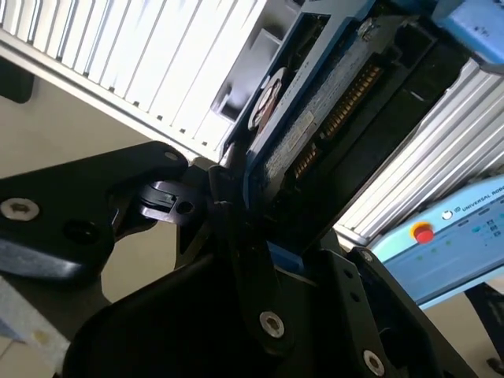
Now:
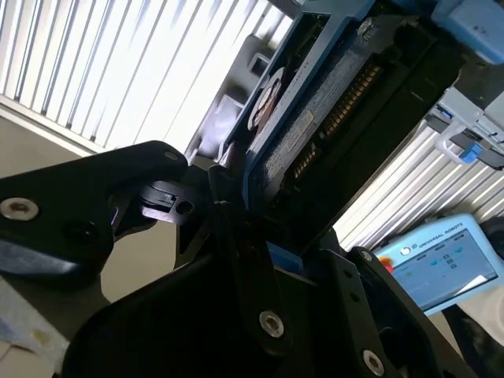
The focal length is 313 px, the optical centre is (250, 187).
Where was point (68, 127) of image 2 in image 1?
[86, 76]
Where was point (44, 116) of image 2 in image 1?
[59, 62]
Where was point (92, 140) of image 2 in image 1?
[111, 91]
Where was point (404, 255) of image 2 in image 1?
[445, 220]
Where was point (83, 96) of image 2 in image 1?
[103, 38]
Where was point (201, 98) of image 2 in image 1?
[232, 39]
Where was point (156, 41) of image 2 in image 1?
out of view
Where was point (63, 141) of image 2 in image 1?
[79, 91]
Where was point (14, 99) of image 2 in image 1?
[27, 42]
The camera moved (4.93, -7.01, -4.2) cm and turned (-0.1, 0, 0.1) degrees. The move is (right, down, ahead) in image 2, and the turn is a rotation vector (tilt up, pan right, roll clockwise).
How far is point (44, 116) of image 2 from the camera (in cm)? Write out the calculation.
Same point in image 1: (59, 62)
Lens distortion: small
With the camera's turn undone = (59, 62) rotated by (0.1, 0, -0.1) degrees = (59, 62)
Disparity in y = 62 - 116 = -54 px
Pixels from centre = 62 - 187 = -125 px
Depth = (focal length × move down - pixels from centre × move ahead) / disparity = (313 × (-7.01) - (-125) × (-4.2)) / (-54) = (-2194.13 - 525) / (-54) = -2719.13 / (-54) = 50.4 cm
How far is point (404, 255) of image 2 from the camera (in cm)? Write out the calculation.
Same point in image 1: (445, 220)
Lens distortion: small
With the camera's turn undone = (445, 220) rotated by (0.1, 0, -0.1) degrees = (445, 219)
Disparity in x = 445 - 404 = 41 px
Pixels from centre = 445 - 250 = 195 px
Depth = (focal length × move right - pixels from centre × move ahead) / disparity = (313 × 4.93 - 195 × (-4.2)) / 41 = (1543.09 - (-819)) / 41 = 2362.09 / 41 = 57.6 cm
